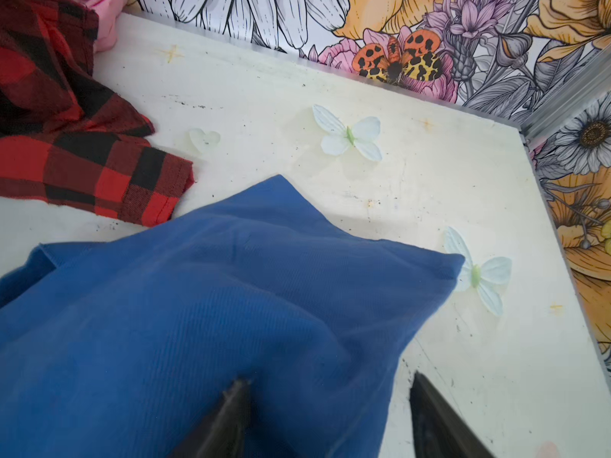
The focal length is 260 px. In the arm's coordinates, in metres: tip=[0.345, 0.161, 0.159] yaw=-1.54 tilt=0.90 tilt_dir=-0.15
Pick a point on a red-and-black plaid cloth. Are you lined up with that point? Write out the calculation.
Red-and-black plaid cloth: pixel (60, 148)
Spot straight below the gripper: (288, 373)
Offset right in the image ≈ -0.208 m
Offset up in the image ≈ 0.168 m
Image right, in the arm's axes = (cos(yaw), sin(yaw)) = (cos(-1.54), sin(-1.54)) = (0.031, -1.000)
Image up, in the arm's axes = (-sin(yaw), cos(yaw)) = (1.000, 0.031)
Move = offset right * image right + offset up * image up = -0.208 * (0.031, -1.000) + 0.168 * (1.000, 0.031) = (0.162, 0.213) m
New position = tip + move = (0.345, 0.161) + (0.162, 0.213) = (0.507, 0.374) m
Distance to move = sqrt(0.162^2 + 0.213^2) = 0.268 m
Lined up (within 0.02 m)? 0.268 >= 0.02, so no
